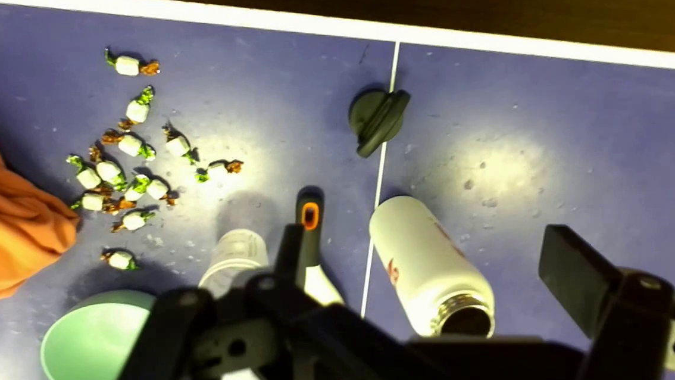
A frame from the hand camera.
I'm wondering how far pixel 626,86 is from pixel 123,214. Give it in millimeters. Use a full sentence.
The direct distance between pixel 123,214 and pixel 626,86 works out to 705 mm.
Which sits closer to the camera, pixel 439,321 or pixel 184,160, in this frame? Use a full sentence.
For pixel 439,321 versus pixel 184,160, closer to the camera is pixel 439,321.
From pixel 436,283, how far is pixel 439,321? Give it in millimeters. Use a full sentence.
The distance of pixel 436,283 from pixel 439,321 is about 37 mm.
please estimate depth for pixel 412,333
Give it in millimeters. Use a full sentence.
In this image, the depth of pixel 412,333 is roughly 715 mm.
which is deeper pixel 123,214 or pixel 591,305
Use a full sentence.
Comparing pixel 591,305 and pixel 123,214, the more distant object is pixel 123,214.
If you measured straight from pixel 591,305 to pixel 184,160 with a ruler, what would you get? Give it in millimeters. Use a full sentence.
The 3D distance between pixel 591,305 and pixel 184,160 comes to 505 mm.
